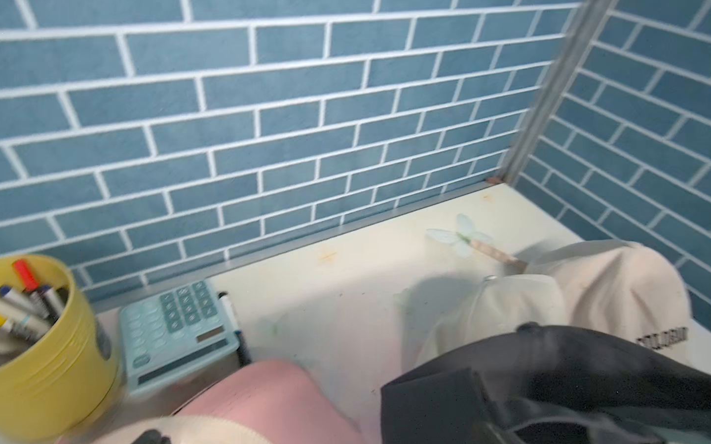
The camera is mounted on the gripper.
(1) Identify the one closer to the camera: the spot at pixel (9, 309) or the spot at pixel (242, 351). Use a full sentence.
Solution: Between the spot at pixel (9, 309) and the spot at pixel (242, 351), the lens is nearest to the spot at pixel (9, 309).
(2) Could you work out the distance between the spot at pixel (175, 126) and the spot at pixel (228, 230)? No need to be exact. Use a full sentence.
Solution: From the spot at pixel (175, 126) to the spot at pixel (228, 230) it is 17 cm.
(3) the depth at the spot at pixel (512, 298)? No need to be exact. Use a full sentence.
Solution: From the lens, the spot at pixel (512, 298) is about 40 cm away.
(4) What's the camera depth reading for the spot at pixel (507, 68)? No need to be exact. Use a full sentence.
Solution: The image puts the spot at pixel (507, 68) at a depth of 63 cm.
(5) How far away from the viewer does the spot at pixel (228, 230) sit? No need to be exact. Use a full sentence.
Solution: Looking through the camera, the spot at pixel (228, 230) is about 47 cm away.
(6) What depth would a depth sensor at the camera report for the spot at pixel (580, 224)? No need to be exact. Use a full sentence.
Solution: From the viewpoint of this photo, the spot at pixel (580, 224) is 73 cm away.
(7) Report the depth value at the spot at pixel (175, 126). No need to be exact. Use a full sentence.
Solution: Measured from the camera, the spot at pixel (175, 126) is 35 cm away.
